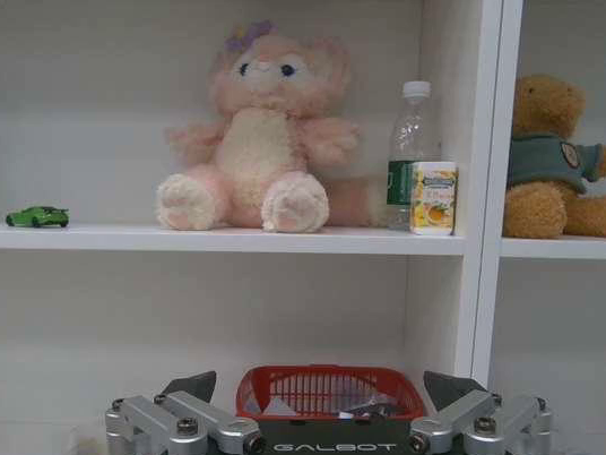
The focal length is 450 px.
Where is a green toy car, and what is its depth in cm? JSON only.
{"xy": [37, 216], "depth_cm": 51.3}
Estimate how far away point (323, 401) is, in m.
0.725
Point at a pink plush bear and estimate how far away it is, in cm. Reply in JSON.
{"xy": [260, 136], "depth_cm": 55.4}
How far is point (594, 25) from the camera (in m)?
0.647
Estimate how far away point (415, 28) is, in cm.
64.8
